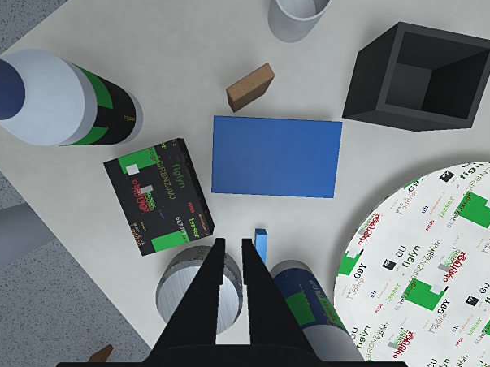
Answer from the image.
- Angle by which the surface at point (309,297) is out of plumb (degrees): 0
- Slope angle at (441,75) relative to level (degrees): 90
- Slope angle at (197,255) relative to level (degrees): 90
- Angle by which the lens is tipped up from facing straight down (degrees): 12
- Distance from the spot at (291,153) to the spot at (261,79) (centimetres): 7
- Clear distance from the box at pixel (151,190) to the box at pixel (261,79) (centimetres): 6
